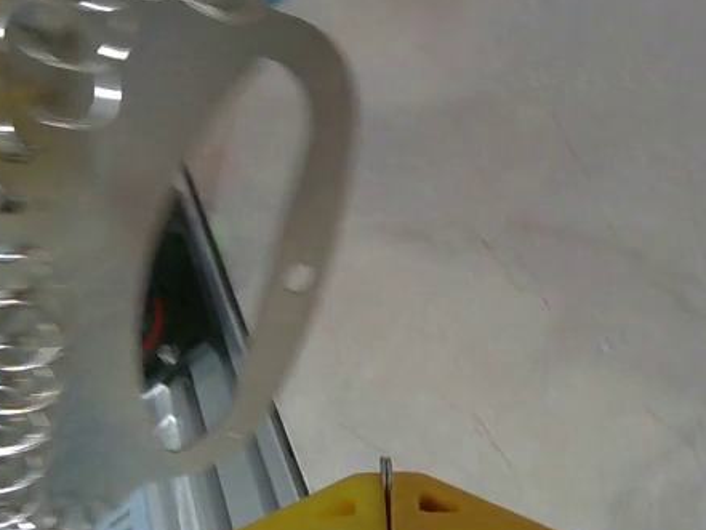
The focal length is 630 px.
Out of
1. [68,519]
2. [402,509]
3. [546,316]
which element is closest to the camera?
[402,509]

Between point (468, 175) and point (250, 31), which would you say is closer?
point (250, 31)

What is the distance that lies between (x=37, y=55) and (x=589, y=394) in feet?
0.833

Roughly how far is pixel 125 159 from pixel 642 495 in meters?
0.234

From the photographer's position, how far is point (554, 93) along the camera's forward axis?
1.281ft

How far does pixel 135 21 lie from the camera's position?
10.3 centimetres

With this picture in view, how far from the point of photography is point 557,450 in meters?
0.272

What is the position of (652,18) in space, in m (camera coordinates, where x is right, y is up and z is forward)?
(0.186, 0.153, 0.384)

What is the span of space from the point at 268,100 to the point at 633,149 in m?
0.327

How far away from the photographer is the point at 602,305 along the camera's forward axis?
0.980 ft

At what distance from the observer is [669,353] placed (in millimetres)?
271

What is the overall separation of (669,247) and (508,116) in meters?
0.145

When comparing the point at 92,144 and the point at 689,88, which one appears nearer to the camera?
the point at 92,144

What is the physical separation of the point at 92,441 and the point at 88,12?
0.099 meters

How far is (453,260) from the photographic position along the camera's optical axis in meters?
0.359

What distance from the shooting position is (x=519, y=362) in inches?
11.97

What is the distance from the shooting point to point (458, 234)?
0.368 m

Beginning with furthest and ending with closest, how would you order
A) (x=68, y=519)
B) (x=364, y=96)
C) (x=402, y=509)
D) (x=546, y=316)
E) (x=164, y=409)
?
(x=364, y=96), (x=164, y=409), (x=546, y=316), (x=68, y=519), (x=402, y=509)

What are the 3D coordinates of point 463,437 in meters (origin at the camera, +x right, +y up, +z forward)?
(0.053, -0.083, 0.297)

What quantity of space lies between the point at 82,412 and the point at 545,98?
338mm

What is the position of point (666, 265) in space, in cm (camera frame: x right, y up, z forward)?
(15.0, 0.0, 29.4)

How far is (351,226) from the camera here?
417mm

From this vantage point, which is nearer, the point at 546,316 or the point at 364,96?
the point at 546,316
